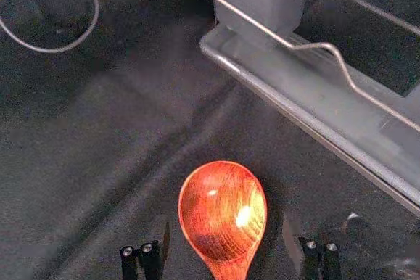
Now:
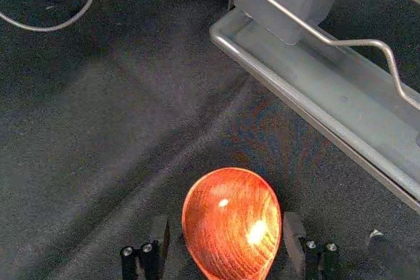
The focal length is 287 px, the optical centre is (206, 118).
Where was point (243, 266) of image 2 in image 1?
[233, 248]
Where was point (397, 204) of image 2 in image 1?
[370, 187]
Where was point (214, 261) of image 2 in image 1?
[208, 244]
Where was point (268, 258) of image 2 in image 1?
[255, 240]
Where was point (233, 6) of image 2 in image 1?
[218, 22]
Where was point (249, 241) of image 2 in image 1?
[238, 225]
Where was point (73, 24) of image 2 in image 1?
[79, 44]
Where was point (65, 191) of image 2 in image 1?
[75, 189]
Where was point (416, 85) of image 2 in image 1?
[387, 82]
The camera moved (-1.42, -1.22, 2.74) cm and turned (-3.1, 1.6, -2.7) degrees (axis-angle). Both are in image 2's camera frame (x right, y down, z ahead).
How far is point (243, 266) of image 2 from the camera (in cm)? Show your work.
In image 1: (233, 248)
Lens distortion: small
With the camera's turn undone = (233, 248) rotated by (3.1, -1.6, 2.7) degrees = (219, 230)
Disparity in y = 230 − 266 = -36 px
Pixels from centre = 230 − 118 = 112 px
Depth = (focal length × move down − pixels from centre × move ahead) ÷ disparity = (287 × (-1.22) − 112 × 2.74) ÷ (-36) = (-350.14 − 306.88) ÷ (-36) = -657.02 ÷ (-36) = 18.3 cm
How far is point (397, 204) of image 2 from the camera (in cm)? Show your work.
In image 1: (370, 187)
Lens distortion: small
With the camera's turn undone = (370, 187) rotated by (3.1, -1.6, 2.7) degrees = (355, 177)
Disparity in x = 355 − 397 = -42 px
Pixels from centre = 355 − 206 = 149 px
Depth = (focal length × move right − pixels from centre × move ahead) ÷ disparity = (287 × (-1.42) − 149 × 2.74) ÷ (-42) = (-407.54 − 408.26) ÷ (-42) = -815.8 ÷ (-42) = 19.4 cm
